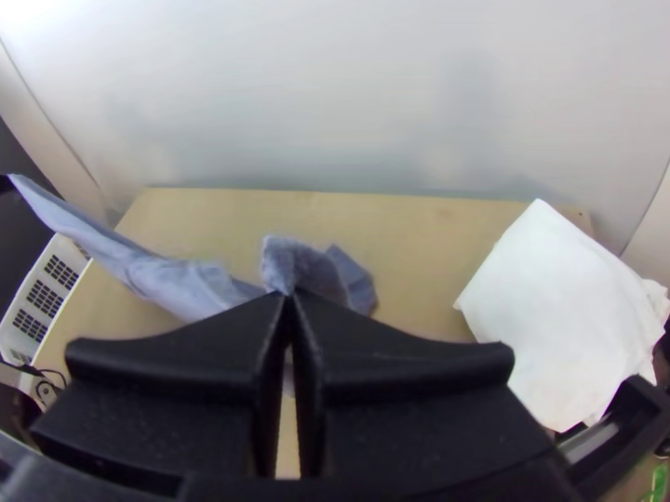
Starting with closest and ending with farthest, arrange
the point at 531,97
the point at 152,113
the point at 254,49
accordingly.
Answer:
the point at 531,97 → the point at 254,49 → the point at 152,113

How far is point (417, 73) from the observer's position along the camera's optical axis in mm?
464

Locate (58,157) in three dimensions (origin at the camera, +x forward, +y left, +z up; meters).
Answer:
(0.965, 1.207, 0.379)

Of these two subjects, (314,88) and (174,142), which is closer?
(314,88)

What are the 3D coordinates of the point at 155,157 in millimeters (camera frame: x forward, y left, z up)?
(805, 524, 268)

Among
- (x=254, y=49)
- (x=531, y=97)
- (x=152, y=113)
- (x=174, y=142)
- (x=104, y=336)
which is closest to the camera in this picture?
(x=531, y=97)

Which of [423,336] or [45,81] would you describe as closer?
[423,336]

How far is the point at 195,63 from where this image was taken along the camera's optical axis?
0.53 m

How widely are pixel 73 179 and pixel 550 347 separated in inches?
66.95

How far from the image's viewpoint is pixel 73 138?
827mm

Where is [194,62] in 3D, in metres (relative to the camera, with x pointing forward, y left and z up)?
(0.523, 0.281, 0.383)

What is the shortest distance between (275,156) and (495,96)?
49.1cm

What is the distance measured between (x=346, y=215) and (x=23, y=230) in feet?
5.57

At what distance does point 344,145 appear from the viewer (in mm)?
634

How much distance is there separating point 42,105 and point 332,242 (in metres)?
1.18

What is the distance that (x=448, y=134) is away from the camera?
0.55 meters

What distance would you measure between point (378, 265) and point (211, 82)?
19.56 inches

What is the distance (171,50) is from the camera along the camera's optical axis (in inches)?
19.79

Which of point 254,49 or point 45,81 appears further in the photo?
point 45,81

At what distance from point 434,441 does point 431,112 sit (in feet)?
1.90

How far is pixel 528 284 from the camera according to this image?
34.8 centimetres

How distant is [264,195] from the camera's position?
0.73m

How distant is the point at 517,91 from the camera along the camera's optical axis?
1.417ft
